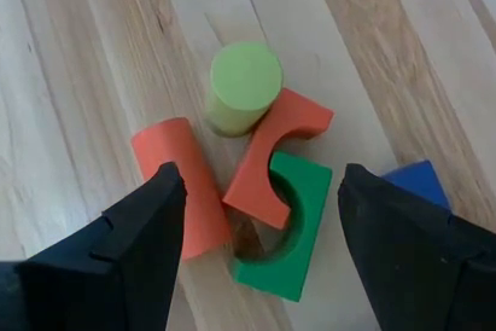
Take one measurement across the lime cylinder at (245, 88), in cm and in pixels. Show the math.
Actual size ≈ 2.9 cm
Edge pixels: (209, 88), (281, 88)
Size in pixels = 281 - 209 = 72 px
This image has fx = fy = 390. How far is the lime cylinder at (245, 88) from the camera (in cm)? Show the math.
Distance = focal length × actual size / size in pixels = 390 × 2.9 / 72 = 15.7 cm
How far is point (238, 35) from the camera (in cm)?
22.2
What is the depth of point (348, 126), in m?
0.22
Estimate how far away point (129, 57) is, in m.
0.21
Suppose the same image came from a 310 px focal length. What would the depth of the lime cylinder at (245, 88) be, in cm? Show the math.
Distance = focal length × actual size / size in pixels = 310 × 2.9 / 72 = 12.5 cm
